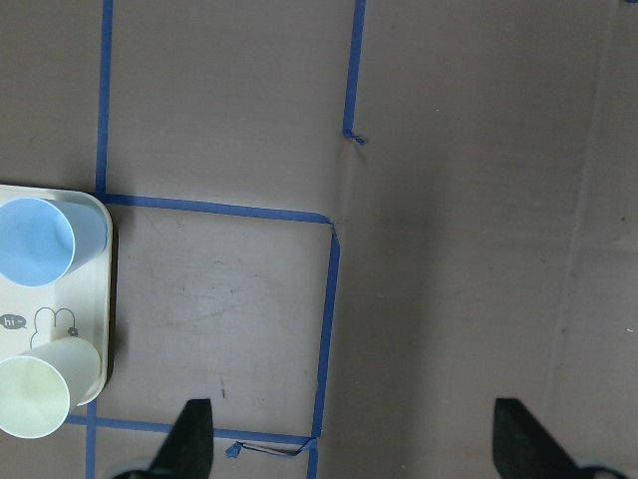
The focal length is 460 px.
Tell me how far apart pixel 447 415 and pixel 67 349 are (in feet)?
1.28

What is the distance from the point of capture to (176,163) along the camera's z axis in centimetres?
46.2

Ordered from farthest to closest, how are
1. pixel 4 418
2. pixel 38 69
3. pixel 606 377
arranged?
pixel 606 377 > pixel 38 69 > pixel 4 418

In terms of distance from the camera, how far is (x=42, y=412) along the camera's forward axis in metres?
0.44

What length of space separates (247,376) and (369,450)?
0.15m

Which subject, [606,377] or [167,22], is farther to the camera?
[606,377]

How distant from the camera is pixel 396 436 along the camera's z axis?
49.6cm

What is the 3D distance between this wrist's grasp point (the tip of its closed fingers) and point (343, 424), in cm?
36.2

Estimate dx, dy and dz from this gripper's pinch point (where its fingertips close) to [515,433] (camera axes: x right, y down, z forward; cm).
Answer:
(4.2, -0.4, -3.1)

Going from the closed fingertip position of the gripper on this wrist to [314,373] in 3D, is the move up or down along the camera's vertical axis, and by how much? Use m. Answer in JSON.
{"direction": "down", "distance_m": 0.082}

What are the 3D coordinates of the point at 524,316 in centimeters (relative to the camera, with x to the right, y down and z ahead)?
(21.1, 7.8, 48.0)

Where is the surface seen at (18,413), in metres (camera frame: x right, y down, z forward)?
(-0.280, 0.159, 0.426)

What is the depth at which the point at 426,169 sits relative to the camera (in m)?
0.46

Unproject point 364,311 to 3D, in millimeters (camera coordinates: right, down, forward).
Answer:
(44, 73, 480)

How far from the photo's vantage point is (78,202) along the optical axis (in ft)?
1.51

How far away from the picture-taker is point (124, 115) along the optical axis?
45.6 cm

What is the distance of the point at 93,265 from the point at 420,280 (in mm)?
336

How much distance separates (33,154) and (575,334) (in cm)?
58.5

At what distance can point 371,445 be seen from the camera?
498mm

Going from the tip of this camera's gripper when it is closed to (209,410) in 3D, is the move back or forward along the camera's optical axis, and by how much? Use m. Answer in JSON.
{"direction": "back", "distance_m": 0.020}

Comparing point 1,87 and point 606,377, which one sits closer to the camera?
point 1,87

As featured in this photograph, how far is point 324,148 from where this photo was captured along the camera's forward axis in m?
0.46

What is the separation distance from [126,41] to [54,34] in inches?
2.76

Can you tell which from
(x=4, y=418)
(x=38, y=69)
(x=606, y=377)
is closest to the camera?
(x=4, y=418)

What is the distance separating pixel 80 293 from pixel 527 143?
0.48 metres

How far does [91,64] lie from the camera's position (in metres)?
0.45
